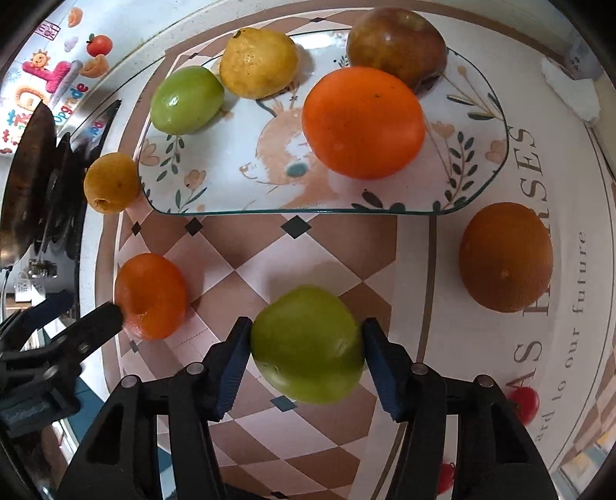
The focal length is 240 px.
Query: The brown fruit located at (506, 257) to the orange located at (364, 122), how far?
Result: About 8 cm.
Query: Depth reading at the orange located at (364, 122)?
Result: About 9 cm.
Query: Looking at this photo, what's the depth of the brown fruit located at (506, 257)?
Result: About 7 cm.
Query: From the viewpoint of this shot, is the lemon located at (259, 62) under 17 cm away? Write 1 for yes and 0 for no.
Result: 1
Query: What distance separates the green apple located at (187, 101) from the camera?
Result: About 13 cm.
Query: How far is the yellow fruit located at (112, 183) from me, looking through this camera?
Result: About 15 cm.
Query: Point (215, 289) from the green apple located at (187, 101), distance?
Result: About 14 cm.
Query: checking depth order, point (135, 187) or point (337, 368) nearer the camera?
Result: Point (337, 368).
